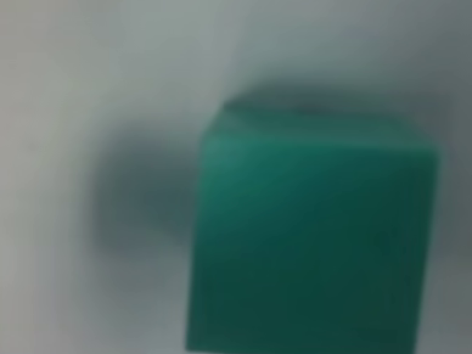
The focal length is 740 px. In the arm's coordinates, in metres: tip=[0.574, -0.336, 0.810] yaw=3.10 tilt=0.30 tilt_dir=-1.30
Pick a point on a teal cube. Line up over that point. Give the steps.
Teal cube: at (309, 240)
Where the gripper would land: (242, 323)
Gap right in the picture ≈ 0.010 m
Gap up in the picture ≈ 0.014 m
Picture right, in the arm's axes = (cos(yaw), sin(yaw)) = (cos(3.10), sin(3.10)) = (-0.999, 0.042)
Picture up, in the arm's axes = (-sin(yaw), cos(yaw)) = (-0.042, -0.999)
Move = gap right * picture right + gap up * picture up = 0.010 * (-0.999, 0.042) + 0.014 * (-0.042, -0.999) = (-0.011, -0.014) m
New position = tip + move = (0.574, -0.336) + (-0.011, -0.014) = (0.563, -0.350) m
Length of the move = sqrt((-0.011)^2 + (-0.014)^2) = 0.018 m
Lined up before the move (within 0.02 m)? 0.018 < 0.02, so yes
